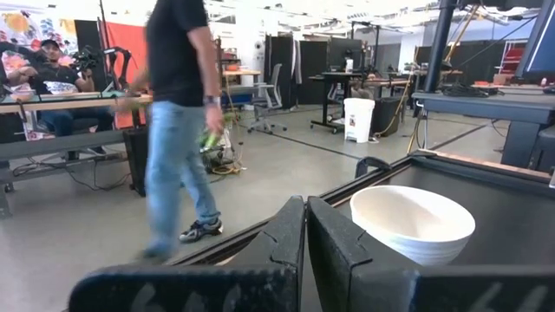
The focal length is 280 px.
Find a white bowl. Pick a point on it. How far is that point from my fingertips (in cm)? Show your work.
Where the fingertips would meet: pixel (306, 208), depth: about 11.0 cm
White bowl: pixel (411, 217), depth: about 41.3 cm
Forward = object depth - fingertip depth = 41.3 - 11.0 = 30.3 cm
Right of the fingertips: about 18.4 cm
Down from the fingertips: about 6.8 cm
Total distance = sqrt(forward^2 + right^2 + down^2) = sqrt(30.3^2 + 18.4^2 + 6.8^2) = 36.1 cm
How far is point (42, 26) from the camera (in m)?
3.73
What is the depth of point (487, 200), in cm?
54.6
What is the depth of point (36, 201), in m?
2.35
